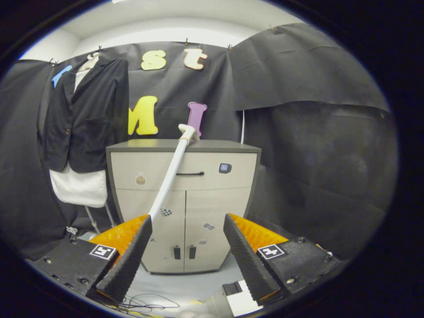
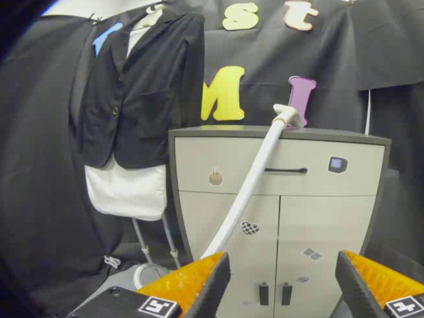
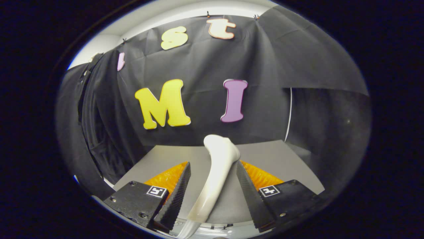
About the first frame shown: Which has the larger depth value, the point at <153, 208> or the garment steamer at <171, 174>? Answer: garment steamer at <171, 174>
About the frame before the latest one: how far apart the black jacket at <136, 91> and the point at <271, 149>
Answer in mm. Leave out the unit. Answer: 479
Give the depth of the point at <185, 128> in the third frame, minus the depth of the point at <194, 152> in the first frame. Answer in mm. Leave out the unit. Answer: 257
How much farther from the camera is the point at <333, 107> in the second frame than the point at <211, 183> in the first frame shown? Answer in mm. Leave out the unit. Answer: 438
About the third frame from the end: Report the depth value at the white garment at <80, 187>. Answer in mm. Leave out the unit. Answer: 379
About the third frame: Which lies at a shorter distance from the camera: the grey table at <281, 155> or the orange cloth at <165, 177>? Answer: orange cloth
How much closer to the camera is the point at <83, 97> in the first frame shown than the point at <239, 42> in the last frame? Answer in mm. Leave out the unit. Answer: 147
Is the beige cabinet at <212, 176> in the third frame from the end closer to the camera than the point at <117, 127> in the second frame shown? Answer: Yes.
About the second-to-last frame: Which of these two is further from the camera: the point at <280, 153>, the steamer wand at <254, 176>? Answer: point at <280, 153>
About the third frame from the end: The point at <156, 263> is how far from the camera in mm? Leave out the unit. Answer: 572
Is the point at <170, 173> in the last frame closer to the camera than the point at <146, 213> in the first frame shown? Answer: Yes.
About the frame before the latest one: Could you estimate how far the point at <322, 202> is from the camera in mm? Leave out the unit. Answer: 441
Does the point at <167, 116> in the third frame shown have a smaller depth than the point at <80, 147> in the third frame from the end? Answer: No.
